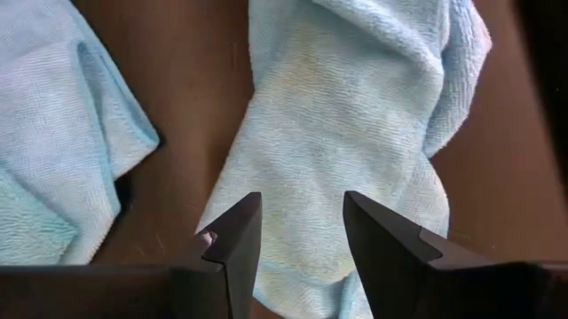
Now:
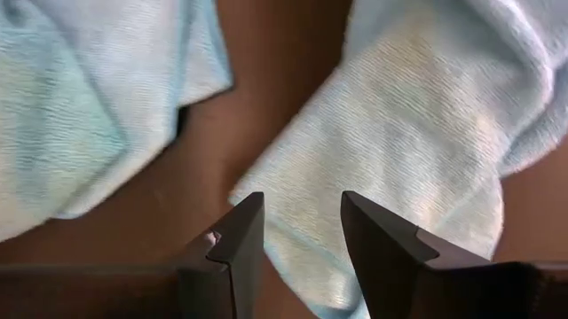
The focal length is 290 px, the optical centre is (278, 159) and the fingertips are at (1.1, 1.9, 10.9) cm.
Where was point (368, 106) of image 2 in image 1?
[286, 131]
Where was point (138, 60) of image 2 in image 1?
[61, 148]
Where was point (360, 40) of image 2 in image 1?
[260, 70]
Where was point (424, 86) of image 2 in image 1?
[328, 100]
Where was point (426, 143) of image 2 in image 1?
[348, 149]
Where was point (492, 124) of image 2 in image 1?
[402, 115]
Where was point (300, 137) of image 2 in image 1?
[235, 176]
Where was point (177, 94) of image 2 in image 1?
[109, 168]
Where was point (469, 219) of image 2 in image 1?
[414, 203]
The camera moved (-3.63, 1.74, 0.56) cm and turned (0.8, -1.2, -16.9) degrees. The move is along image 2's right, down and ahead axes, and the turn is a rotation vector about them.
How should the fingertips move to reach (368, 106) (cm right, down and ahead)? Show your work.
Match in image 1: (286, 131)
Lens distortion: small
With the camera's turn undone = (286, 131) rotated by (-0.8, 1.2, 16.9) degrees = (299, 139)
Disparity in x = 299 - 368 = -69 px
Pixels from centre = 299 - 278 = 21 px
Depth = (focal length · move right - pixels from centre · move ahead) / disparity = (290 · (-3.63) - 21 · 0.56) / (-69) = (-1052.7 - 11.76) / (-69) = -1064.46 / (-69) = 15.4 cm
Right of the camera = (x - centre x) · depth / focal length = (368 - 278) · 15.4 / 290 = 4.8 cm
Down from the camera = (y - centre y) · depth / focal length = (106 - 159) · 15.4 / 290 = -2.8 cm
Offset = (right, down, depth) - fingertips = (4.8, -2.8, 15.4) - (1.1, 1.9, 10.9) = (3.7, -4.7, 4.5) cm
Between the fingers? no
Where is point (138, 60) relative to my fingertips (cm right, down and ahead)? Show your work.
Match in image 1: (61, 148)
Lens distortion: small
With the camera's turn undone = (61, 148) rotated by (-0.8, 1.2, 16.9) degrees = (82, 91)
Disparity in x = 82 - 138 = -56 px
Pixels from centre = 82 - 278 = -196 px
Depth = (focal length · move right - pixels from centre · move ahead) / disparity = (290 · (-3.63) - (-196) · 0.56) / (-56) = (-1052.7 - (-109.76)) / (-56) = -942.94 / (-56) = 16.8 cm
Right of the camera = (x - centre x) · depth / focal length = (138 - 278) · 16.8 / 290 = -8.1 cm
Down from the camera = (y - centre y) · depth / focal length = (60 - 159) · 16.8 / 290 = -5.7 cm
Offset = (right, down, depth) - fingertips = (-8.1, -5.7, 16.8) - (1.1, 1.9, 10.9) = (-9.2, -7.6, 5.9) cm
Between the fingers? no
